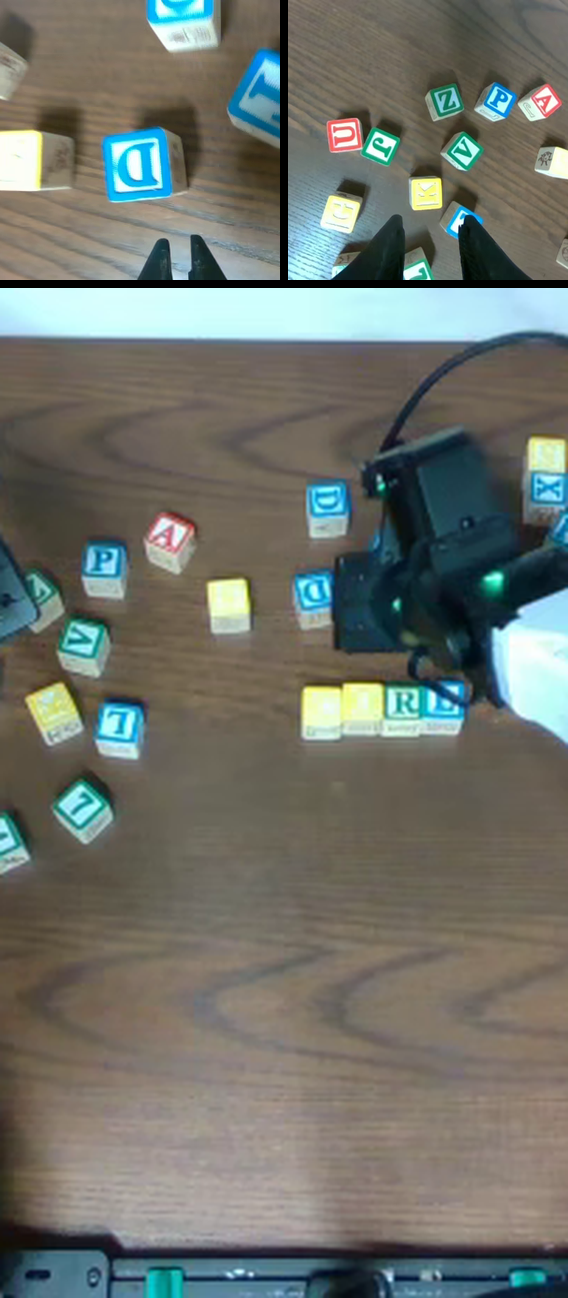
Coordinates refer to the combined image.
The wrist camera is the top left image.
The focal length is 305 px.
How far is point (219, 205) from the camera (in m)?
0.154
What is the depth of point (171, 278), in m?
0.072
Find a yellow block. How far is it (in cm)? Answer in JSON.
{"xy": [28, 160], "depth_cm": 15.1}
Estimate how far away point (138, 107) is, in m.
0.170
